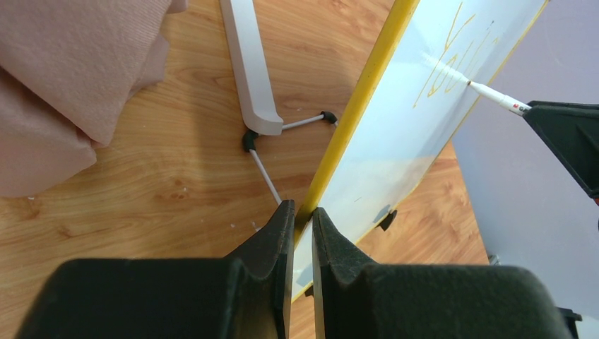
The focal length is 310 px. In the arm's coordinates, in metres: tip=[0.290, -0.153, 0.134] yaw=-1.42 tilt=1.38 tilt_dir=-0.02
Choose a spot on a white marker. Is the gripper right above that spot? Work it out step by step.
White marker: pixel (508, 102)
Spot straight below the gripper: (192, 246)
Gap right in the image ≈ 0.162 m
Gap up in the image ≈ 0.116 m
Image right, in the arm's axes = (cos(yaw), sin(yaw)) = (cos(-1.42), sin(-1.42)) = (0.150, -0.989)
Image up, in the arm's axes = (-sin(yaw), cos(yaw)) = (0.989, 0.150)
Move = gap right * image right + gap up * image up = 0.162 * (0.150, -0.989) + 0.116 * (0.989, 0.150) = (0.139, -0.143) m
Target = tip + move = (0.290, -0.153) + (0.139, -0.143) = (0.429, -0.296) m
Length of the move = sqrt(0.139^2 + (-0.143)^2) = 0.199 m
Lined up (within 0.02 m)? 0.199 >= 0.02, so no
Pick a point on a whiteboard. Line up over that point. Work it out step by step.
Whiteboard: pixel (460, 37)
Spot straight below the gripper: (192, 246)
Gap right in the image ≈ 0.034 m
Gap up in the image ≈ 0.081 m
Image right, in the arm's axes = (cos(yaw), sin(yaw)) = (cos(-1.42), sin(-1.42)) = (0.150, -0.989)
Image up, in the arm's axes = (-sin(yaw), cos(yaw)) = (0.989, 0.150)
Move = gap right * image right + gap up * image up = 0.034 * (0.150, -0.989) + 0.081 * (0.989, 0.150) = (0.085, -0.021) m
Target = tip + move = (0.290, -0.153) + (0.085, -0.021) = (0.375, -0.174) m
Length of the move = sqrt(0.085^2 + (-0.021)^2) = 0.088 m
Lined up before the move (within 0.02 m)? 0.088 >= 0.02, so no
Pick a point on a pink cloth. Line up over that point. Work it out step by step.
Pink cloth: pixel (84, 47)
Spot straight below the gripper: (192, 246)
Gap right in the image ≈ -0.099 m
Gap up in the image ≈ -0.012 m (as if seen from straight overhead; perspective puts the point's pixel above the landing spot)
Image right, in the arm's axes = (cos(yaw), sin(yaw)) = (cos(-1.42), sin(-1.42)) = (0.150, -0.989)
Image up, in the arm's axes = (-sin(yaw), cos(yaw)) = (0.989, 0.150)
Move = gap right * image right + gap up * image up = -0.099 * (0.150, -0.989) + (-0.012) * (0.989, 0.150) = (-0.027, 0.096) m
Target = tip + move = (0.290, -0.153) + (-0.027, 0.096) = (0.263, -0.057) m
Length of the move = sqrt((-0.027)^2 + 0.096^2) = 0.100 m
Lined up before the move (within 0.02 m)? 0.100 >= 0.02, so no
